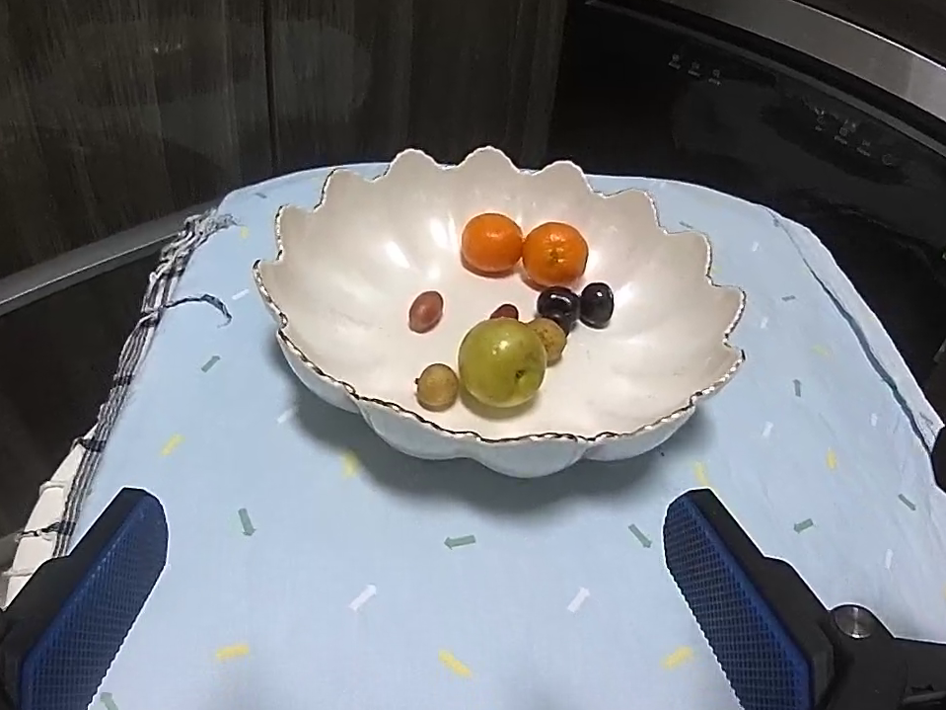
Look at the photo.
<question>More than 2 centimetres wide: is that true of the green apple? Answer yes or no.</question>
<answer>Yes.</answer>
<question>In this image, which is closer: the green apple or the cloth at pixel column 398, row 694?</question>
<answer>The cloth.</answer>
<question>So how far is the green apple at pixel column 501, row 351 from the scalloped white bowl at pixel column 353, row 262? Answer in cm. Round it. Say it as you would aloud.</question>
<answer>Fourteen centimetres.</answer>
